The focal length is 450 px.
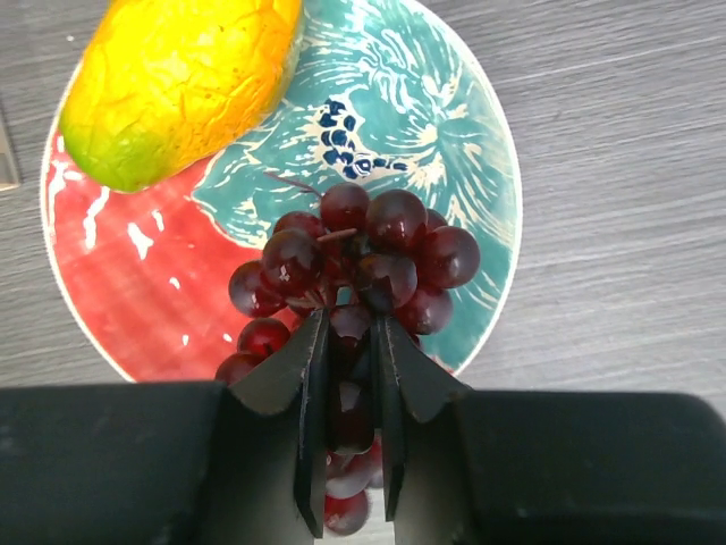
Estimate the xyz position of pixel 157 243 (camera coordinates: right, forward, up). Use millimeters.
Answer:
(-101, 216, 14)

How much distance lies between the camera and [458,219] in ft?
0.665

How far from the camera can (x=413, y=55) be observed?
7.33 inches

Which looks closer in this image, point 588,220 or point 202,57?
point 202,57

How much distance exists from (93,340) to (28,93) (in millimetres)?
127

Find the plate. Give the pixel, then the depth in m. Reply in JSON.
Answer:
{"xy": [454, 137], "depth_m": 0.194}

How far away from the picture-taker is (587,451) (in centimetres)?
3.1

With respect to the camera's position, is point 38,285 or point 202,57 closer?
point 202,57

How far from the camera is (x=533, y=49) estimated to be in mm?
204

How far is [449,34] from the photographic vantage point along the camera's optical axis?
0.178 m

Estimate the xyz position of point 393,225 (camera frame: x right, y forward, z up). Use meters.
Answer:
(0.009, 0.139, 0.014)

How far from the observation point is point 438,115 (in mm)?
193

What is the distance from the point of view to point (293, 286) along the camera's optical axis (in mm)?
140

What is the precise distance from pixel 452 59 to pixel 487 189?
5.5cm

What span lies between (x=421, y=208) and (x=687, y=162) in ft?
0.510

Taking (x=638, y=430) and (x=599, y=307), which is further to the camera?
(x=599, y=307)

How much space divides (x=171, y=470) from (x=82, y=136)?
6.69 inches

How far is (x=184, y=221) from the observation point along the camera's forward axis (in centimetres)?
21.5
